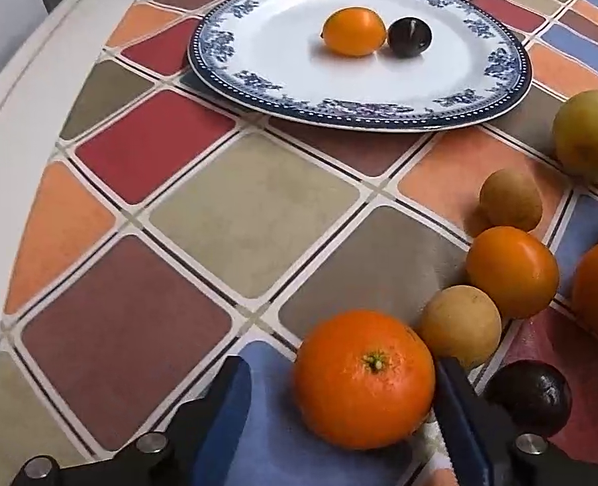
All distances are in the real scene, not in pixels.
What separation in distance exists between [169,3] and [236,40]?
5.23 inches

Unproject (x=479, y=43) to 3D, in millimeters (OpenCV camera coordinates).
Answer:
(121, -140, 237)

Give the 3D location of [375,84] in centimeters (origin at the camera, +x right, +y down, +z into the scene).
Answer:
(4.1, -8.9, 21.2)

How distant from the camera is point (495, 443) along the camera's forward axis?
71mm

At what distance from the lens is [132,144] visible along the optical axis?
198 mm

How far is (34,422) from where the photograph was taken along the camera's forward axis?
12.0 centimetres

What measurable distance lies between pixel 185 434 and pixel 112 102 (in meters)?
0.21

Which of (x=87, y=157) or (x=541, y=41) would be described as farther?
(x=541, y=41)

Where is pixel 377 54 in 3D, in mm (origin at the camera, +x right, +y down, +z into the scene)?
(46, -118, 232)

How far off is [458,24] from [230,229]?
23.0cm

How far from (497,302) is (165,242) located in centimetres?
12.9

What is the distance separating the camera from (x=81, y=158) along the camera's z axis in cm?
19.6

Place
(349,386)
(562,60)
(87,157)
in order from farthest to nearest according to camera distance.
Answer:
1. (562,60)
2. (87,157)
3. (349,386)

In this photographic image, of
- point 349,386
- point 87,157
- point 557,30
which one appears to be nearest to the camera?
point 349,386

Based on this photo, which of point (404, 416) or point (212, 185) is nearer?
point (404, 416)

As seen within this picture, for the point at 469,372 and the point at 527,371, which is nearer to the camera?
the point at 527,371

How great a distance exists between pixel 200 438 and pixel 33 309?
0.12 metres

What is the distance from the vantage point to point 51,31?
0.31m

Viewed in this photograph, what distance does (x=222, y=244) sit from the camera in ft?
0.53

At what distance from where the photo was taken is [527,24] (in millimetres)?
279

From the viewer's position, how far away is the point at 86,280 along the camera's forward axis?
154 millimetres

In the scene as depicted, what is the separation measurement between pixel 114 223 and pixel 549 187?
206 mm

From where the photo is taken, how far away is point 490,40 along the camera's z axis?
236 millimetres
